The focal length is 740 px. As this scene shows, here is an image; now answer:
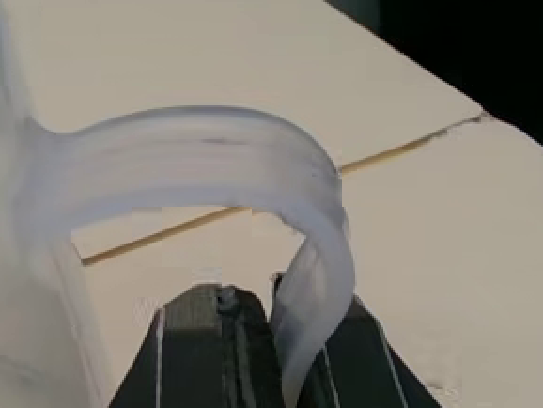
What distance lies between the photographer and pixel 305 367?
6.9cm

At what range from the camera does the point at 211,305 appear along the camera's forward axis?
0.246 feet

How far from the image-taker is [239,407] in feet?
0.21

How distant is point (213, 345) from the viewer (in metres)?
0.07

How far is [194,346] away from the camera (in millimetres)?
69

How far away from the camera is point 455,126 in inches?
14.14

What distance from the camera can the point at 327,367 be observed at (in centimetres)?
6.7
